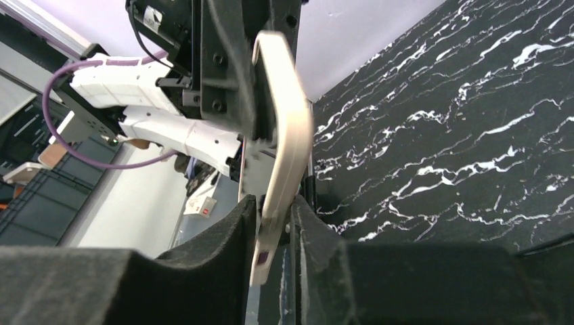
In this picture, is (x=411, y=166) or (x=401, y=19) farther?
(x=401, y=19)

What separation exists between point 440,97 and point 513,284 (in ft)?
1.51

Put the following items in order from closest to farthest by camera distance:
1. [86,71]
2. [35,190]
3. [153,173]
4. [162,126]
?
[86,71], [162,126], [35,190], [153,173]

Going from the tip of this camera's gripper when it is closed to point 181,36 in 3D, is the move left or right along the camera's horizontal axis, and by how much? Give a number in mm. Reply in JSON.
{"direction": "left", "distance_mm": 87}

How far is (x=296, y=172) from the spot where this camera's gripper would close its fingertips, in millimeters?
40

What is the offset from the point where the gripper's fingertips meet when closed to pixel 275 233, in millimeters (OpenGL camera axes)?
(2, -16, 4)

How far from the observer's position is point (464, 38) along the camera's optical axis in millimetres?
462

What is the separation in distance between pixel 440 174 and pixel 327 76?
1.370 ft

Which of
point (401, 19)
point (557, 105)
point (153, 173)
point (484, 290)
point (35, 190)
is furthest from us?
point (153, 173)

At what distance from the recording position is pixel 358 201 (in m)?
0.44

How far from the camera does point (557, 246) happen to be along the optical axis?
0.24 meters

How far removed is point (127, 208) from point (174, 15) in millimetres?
2365

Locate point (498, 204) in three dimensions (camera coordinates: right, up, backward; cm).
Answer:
(21.6, -3.9, -29.7)

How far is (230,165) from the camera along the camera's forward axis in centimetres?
46.7

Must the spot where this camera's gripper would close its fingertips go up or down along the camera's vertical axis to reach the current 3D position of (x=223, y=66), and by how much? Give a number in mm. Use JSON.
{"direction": "up", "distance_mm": 80}

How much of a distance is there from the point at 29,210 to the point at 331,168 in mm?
2285

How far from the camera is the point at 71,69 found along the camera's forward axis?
403 mm

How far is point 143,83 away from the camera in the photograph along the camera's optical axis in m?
0.35

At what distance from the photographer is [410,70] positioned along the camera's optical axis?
51.7cm

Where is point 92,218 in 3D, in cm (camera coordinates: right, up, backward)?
(-142.6, -38.6, -212.4)

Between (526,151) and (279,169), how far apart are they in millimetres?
318

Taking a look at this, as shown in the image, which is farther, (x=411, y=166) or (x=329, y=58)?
(x=329, y=58)

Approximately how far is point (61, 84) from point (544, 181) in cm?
58.0

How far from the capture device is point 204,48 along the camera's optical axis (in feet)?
0.60

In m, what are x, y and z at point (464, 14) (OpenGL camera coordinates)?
(0.302, 0.257, -0.494)

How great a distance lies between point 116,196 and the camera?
2258mm

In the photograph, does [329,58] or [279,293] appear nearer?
[279,293]
